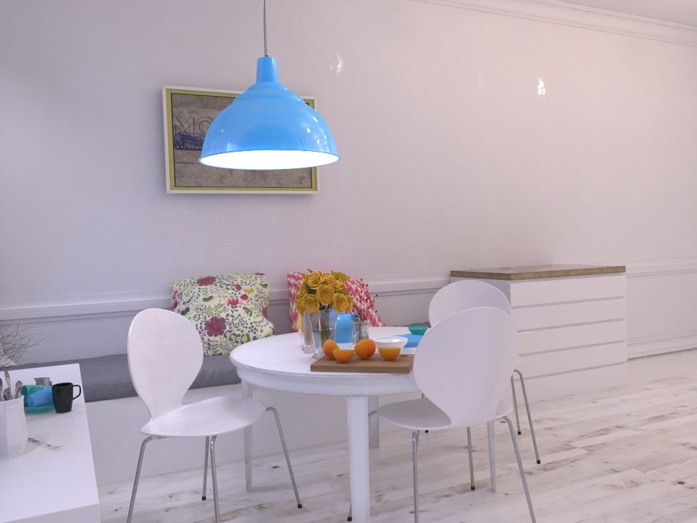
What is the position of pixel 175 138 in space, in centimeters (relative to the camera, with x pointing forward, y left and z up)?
(355, 101, 72)

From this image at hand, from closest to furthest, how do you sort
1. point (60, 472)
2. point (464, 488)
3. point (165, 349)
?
point (60, 472) → point (165, 349) → point (464, 488)

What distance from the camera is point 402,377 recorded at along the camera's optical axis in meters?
2.04

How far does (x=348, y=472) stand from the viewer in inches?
111

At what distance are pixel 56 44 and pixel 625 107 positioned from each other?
4.44m

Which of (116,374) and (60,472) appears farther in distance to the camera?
(116,374)

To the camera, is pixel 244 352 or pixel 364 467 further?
pixel 244 352

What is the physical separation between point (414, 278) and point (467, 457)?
1.61 metres

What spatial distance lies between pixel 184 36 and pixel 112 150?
0.82 m

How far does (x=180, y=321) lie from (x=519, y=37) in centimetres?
364

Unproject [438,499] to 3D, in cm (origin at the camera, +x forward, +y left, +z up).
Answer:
(249, -37, -98)

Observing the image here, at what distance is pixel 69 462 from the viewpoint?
4.27 feet

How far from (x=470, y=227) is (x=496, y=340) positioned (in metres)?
2.58

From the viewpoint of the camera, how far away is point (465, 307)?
3.33m

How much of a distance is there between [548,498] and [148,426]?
161 cm

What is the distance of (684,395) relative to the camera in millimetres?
3951

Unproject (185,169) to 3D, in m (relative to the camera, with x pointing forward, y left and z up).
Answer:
(3.58, 0.97, 0.55)

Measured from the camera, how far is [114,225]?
3.47 metres

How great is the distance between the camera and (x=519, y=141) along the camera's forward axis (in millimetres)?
4730

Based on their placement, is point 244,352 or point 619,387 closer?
point 244,352

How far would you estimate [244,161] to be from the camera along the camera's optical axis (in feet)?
8.71

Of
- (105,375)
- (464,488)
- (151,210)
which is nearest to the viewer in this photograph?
(464,488)

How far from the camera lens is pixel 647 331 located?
17.7ft
